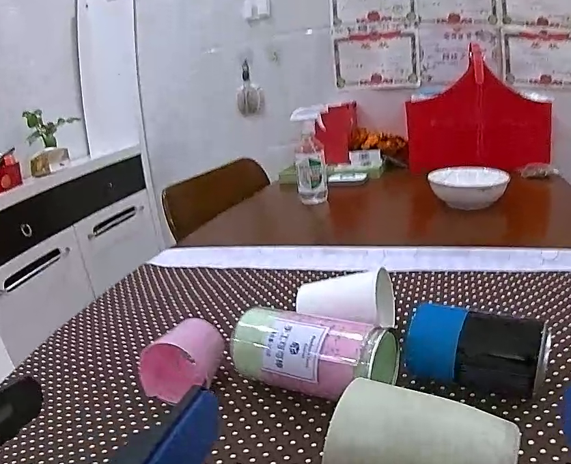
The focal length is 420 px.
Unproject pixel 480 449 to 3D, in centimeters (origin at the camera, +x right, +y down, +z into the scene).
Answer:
(9.8, 11.5, 18.3)

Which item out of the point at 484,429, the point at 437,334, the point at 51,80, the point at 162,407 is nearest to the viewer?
the point at 484,429

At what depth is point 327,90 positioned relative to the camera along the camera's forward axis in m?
1.360

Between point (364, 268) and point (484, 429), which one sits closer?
point (484, 429)

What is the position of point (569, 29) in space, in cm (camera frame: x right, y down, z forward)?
(83.7, -67.2, 99.1)

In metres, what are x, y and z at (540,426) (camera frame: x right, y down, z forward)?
(0.185, 0.147, 0.249)

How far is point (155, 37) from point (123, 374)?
58.92 inches

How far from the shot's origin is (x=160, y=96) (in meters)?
1.605

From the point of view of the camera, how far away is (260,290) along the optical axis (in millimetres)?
562

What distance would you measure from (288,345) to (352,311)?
0.087 m

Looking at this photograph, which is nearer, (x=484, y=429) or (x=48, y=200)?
(x=484, y=429)

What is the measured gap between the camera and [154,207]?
5.826 ft

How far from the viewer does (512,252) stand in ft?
1.781

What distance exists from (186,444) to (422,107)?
1.147 metres

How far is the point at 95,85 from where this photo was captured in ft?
5.516

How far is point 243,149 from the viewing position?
5.072ft

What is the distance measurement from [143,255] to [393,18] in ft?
4.258

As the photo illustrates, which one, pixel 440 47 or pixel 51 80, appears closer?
pixel 440 47

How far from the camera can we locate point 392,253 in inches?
23.91

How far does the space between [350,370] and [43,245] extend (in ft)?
4.151

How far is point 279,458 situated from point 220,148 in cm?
140.4

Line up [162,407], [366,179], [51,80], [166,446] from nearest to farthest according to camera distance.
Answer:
[166,446]
[162,407]
[366,179]
[51,80]

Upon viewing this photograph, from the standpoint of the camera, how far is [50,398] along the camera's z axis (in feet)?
1.284
